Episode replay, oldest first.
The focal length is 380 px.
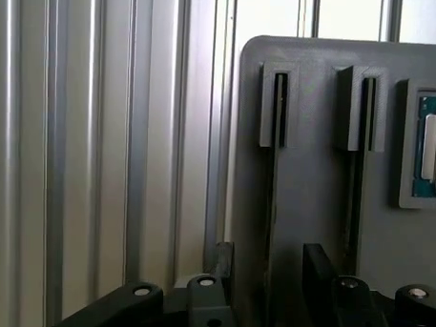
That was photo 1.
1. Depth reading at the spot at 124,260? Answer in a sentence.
The spot at 124,260 has a depth from the camera of 19.0cm.
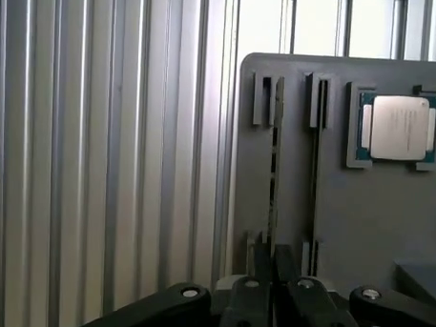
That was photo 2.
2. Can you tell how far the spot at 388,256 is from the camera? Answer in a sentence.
From where the picture was taken, the spot at 388,256 is about 26.2cm away.
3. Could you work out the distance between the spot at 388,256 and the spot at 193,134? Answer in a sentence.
The 3D distance between the spot at 388,256 and the spot at 193,134 comes to 16.4cm.
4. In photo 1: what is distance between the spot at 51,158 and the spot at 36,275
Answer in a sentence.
Measured in 3D, the distance from the spot at 51,158 to the spot at 36,275 is 5.9cm.
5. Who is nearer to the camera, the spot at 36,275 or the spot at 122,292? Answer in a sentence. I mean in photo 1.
Between the spot at 122,292 and the spot at 36,275, the nearer to the camera turns out to be the spot at 122,292.
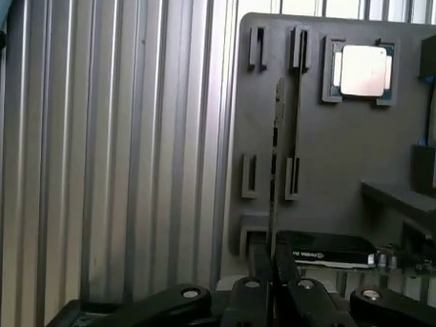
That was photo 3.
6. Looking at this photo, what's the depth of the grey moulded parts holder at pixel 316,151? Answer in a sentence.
From where the picture was taken, the grey moulded parts holder at pixel 316,151 is about 33.0cm away.
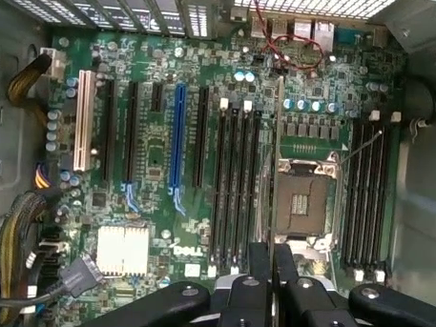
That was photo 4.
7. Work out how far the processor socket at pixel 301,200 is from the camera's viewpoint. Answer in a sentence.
The depth at the processor socket at pixel 301,200 is 34.9cm.
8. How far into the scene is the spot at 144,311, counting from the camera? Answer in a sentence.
The z-distance from the camera to the spot at 144,311 is 9.4cm.
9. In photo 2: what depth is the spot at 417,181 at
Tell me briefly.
The depth at the spot at 417,181 is 25.6cm.
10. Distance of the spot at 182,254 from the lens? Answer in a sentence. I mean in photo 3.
The distance between the lens and the spot at 182,254 is 35.0cm.
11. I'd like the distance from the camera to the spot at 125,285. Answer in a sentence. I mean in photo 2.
The picture puts the spot at 125,285 at a depth of 28.0cm.
